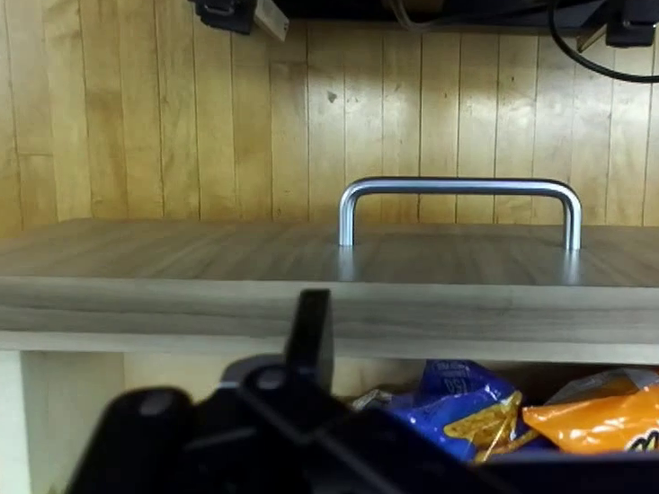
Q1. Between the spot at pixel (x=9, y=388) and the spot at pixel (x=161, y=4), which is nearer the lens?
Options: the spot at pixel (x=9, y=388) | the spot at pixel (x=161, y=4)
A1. the spot at pixel (x=9, y=388)

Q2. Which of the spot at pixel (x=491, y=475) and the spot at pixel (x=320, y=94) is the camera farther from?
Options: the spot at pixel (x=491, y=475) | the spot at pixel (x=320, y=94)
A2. the spot at pixel (x=320, y=94)

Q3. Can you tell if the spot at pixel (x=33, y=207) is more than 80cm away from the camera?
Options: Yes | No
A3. Yes

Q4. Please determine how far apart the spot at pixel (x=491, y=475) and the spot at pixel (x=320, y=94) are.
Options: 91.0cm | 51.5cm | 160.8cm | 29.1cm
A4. 91.0cm

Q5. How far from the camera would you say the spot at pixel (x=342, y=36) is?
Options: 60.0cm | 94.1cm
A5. 94.1cm

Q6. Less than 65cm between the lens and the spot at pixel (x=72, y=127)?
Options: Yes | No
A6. No

